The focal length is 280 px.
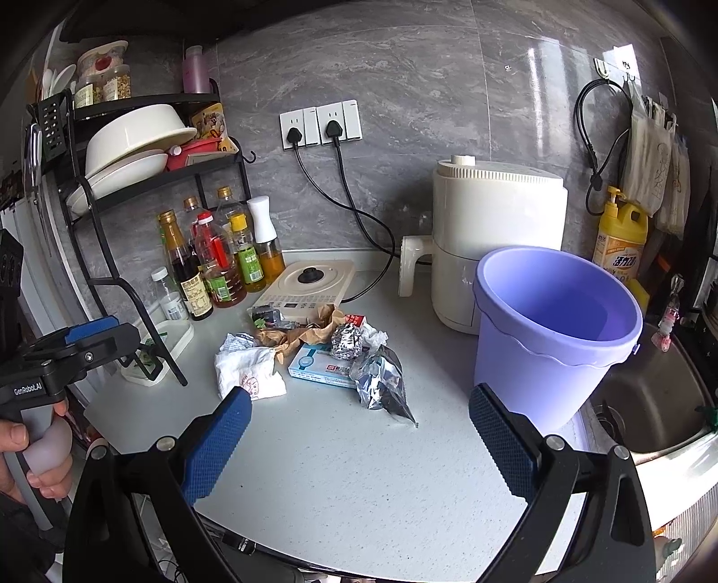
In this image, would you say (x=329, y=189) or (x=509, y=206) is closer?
(x=509, y=206)

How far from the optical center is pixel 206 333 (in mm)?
504

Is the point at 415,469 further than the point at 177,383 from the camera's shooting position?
No

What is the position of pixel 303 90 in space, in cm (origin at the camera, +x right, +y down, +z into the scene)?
(-11.9, -46.1, 44.3)

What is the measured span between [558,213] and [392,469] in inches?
14.99

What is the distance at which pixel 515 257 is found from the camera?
299mm

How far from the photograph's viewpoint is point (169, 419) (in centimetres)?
32.6

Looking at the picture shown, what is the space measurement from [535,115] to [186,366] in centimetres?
83.4

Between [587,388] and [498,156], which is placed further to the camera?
[498,156]

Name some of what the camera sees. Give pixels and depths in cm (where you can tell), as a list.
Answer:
- blue-and-white box [321, 366]: 37.5 cm
- empty purple bucket [557, 328]
- foil ball [347, 342]: 36.0 cm
- silver foil wrapper [382, 384]: 31.8 cm
- crumpled white paper bag [249, 370]: 35.7 cm
- sink [651, 395]

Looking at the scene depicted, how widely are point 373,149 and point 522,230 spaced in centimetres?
35.0

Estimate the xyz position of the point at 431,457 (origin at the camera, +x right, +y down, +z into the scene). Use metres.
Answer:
(0.080, 0.165, 0.265)

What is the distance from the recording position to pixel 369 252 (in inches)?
24.66

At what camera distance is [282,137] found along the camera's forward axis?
0.506 meters

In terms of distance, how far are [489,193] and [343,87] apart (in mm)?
388

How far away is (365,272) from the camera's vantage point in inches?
25.25

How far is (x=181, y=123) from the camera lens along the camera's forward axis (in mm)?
305

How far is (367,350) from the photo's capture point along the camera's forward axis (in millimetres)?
361
